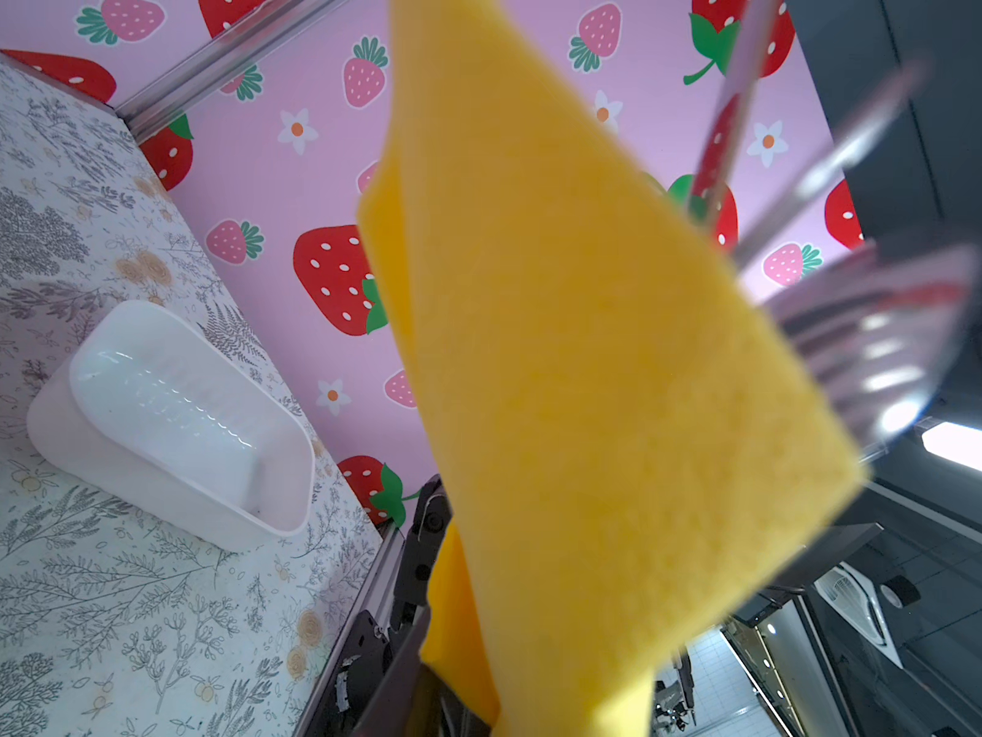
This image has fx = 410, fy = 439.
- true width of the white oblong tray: 16.0 cm.
